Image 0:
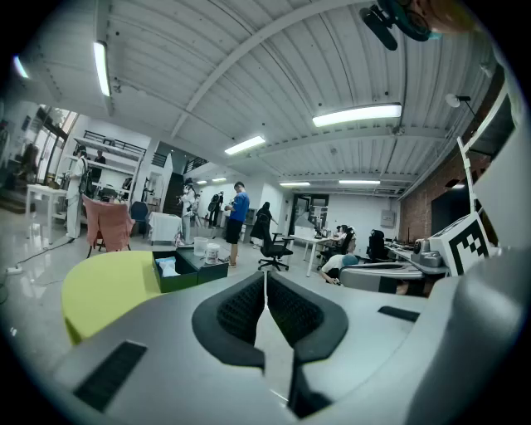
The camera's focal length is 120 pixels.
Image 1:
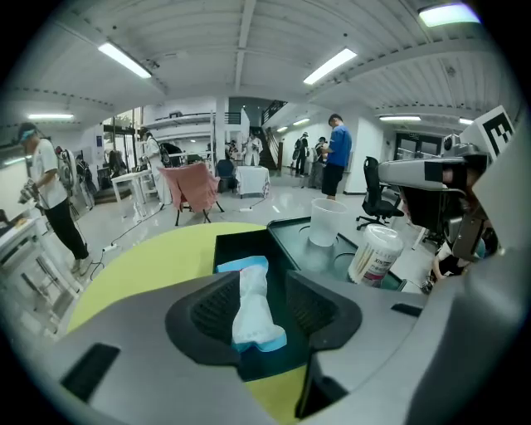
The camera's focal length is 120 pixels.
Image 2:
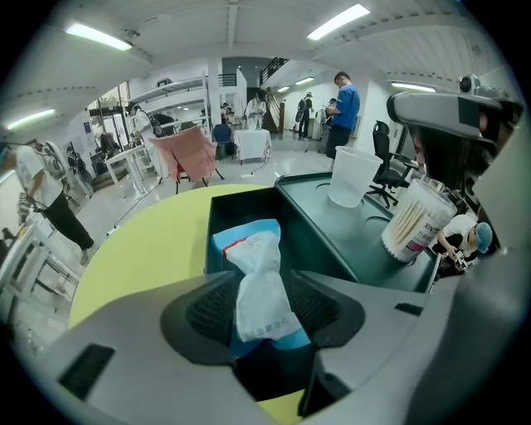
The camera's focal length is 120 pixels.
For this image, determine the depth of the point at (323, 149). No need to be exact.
13 feet

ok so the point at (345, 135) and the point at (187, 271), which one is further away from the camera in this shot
the point at (345, 135)

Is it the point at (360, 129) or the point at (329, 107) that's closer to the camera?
the point at (329, 107)

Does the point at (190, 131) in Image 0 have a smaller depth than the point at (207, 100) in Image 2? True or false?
false

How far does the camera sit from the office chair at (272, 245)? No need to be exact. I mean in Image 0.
8 feet

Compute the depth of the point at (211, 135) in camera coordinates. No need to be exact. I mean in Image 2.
9 feet

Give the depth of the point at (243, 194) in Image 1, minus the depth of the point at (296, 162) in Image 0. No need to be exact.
-4 feet

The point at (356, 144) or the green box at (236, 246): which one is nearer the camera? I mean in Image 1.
the green box at (236, 246)

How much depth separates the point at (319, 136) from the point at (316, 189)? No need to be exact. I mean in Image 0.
10 feet

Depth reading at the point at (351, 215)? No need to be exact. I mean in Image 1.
8 feet

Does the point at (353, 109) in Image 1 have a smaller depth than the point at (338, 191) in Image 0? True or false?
true

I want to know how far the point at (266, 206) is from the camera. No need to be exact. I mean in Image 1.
8 feet

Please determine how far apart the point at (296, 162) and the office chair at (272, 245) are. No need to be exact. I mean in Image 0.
10 feet

